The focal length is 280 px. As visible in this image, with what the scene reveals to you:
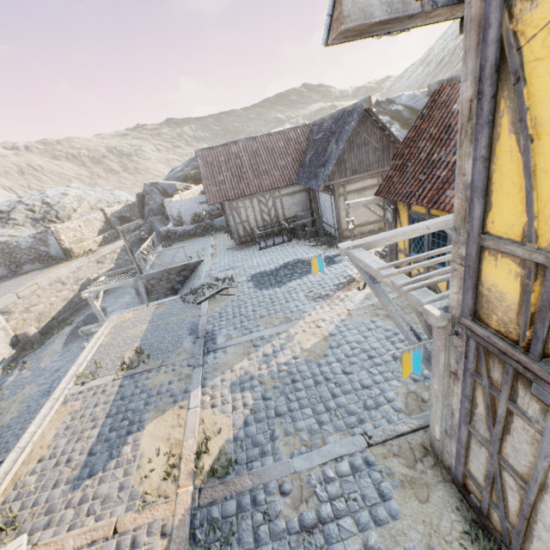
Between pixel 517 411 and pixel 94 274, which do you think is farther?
pixel 94 274

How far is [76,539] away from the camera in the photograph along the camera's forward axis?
4.62m

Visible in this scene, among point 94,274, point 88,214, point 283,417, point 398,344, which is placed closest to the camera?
point 283,417

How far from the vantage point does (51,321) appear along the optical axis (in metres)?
20.7

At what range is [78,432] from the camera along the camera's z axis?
263 inches

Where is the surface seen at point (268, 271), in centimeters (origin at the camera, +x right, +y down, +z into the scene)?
(-30, -14, 1294)

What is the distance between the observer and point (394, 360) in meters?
6.59

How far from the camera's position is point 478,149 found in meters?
2.27

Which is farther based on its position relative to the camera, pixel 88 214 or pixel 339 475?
pixel 88 214

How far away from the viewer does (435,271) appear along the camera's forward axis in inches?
164

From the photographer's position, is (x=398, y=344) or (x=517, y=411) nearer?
(x=517, y=411)

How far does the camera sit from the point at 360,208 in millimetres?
13711

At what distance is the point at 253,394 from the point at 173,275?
1225cm

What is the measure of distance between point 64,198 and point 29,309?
19800 millimetres

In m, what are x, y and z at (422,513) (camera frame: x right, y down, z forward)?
(2.12, 3.44, 3.96)

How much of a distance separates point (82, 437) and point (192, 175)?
112 feet

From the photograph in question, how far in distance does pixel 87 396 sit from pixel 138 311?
4.81 meters

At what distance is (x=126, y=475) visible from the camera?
5441mm

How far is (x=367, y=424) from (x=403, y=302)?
4.41 m

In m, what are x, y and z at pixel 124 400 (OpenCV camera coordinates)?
(-4.04, 3.35, 7.36)

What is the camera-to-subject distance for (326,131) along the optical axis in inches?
577

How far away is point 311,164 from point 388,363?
11730mm

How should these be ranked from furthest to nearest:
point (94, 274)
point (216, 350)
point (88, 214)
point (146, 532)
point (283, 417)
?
point (88, 214)
point (94, 274)
point (216, 350)
point (283, 417)
point (146, 532)
